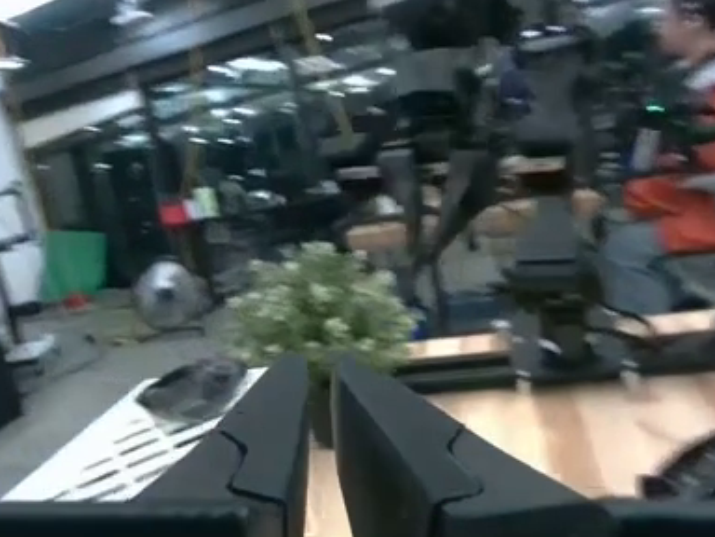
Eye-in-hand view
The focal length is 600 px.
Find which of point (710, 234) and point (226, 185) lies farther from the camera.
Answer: point (226, 185)
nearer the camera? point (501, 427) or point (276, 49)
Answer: point (501, 427)
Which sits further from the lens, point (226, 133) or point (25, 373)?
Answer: point (226, 133)
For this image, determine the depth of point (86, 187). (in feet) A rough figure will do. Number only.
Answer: 17
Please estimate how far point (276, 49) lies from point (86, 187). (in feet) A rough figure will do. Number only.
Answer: 7
